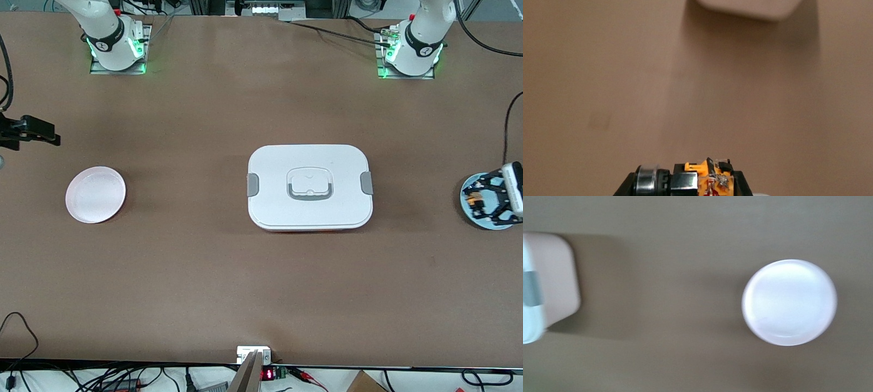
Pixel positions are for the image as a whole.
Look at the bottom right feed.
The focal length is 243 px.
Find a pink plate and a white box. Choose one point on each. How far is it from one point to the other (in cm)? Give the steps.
Pink plate: at (789, 302), depth ≈ 51.1 cm
White box: at (541, 288), depth ≈ 46.6 cm
Gap across the image ≈ 49.4 cm
Depth gap = 51.1 - 46.6 = 4.5 cm
Straight-line distance = √(gap across the image² + depth gap²) = √(49.4² + 4.5²) = 49.6 cm
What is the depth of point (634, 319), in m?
0.598
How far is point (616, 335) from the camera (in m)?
0.623
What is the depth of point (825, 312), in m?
0.498
